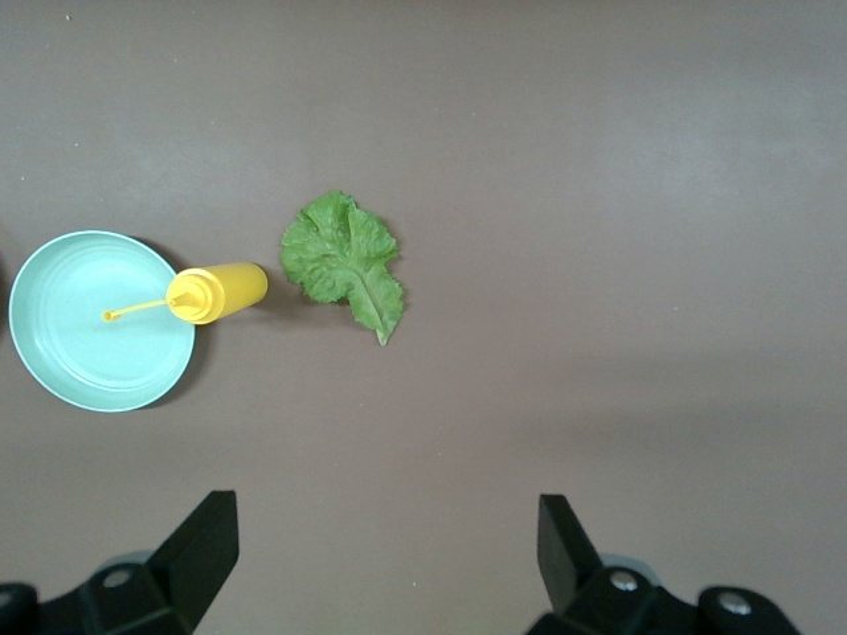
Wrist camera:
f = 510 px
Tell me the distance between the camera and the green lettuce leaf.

I'd estimate 549 millimetres.

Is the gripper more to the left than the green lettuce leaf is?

no

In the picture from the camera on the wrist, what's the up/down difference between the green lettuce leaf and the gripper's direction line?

Just 91 millimetres up.

